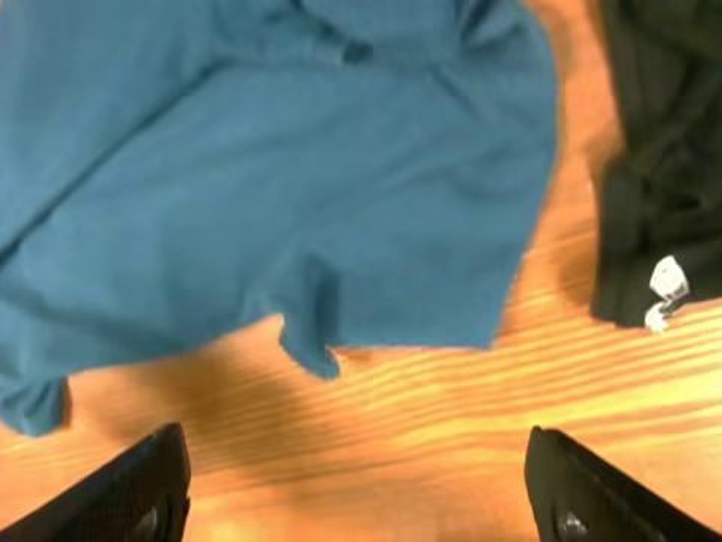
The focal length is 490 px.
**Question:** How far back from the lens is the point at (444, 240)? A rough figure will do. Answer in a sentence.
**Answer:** The distance between the lens and the point at (444, 240) is 32 cm.

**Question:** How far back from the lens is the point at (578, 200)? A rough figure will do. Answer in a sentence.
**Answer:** The distance between the lens and the point at (578, 200) is 29 cm.

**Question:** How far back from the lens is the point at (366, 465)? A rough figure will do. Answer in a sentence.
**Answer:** The distance between the lens and the point at (366, 465) is 38 cm.

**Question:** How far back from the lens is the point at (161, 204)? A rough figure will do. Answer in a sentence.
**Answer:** The distance between the lens and the point at (161, 204) is 39 cm.

